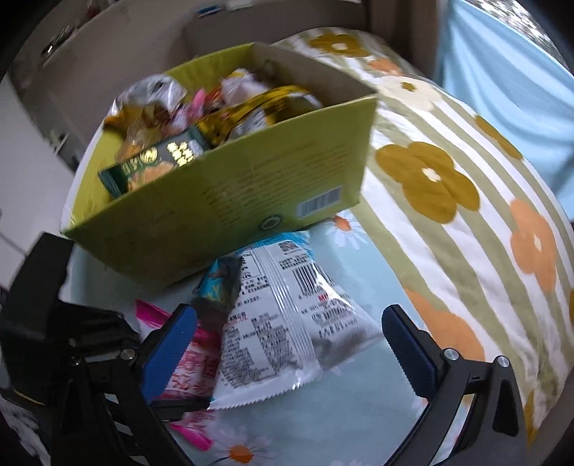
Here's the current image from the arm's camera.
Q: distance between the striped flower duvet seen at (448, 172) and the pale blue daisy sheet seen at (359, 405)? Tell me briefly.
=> Estimated: 570 mm.
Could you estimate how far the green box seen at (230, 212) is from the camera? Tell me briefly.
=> 140 mm or so.
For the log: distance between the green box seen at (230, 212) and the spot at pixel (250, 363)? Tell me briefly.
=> Roughly 94 mm in a straight line.
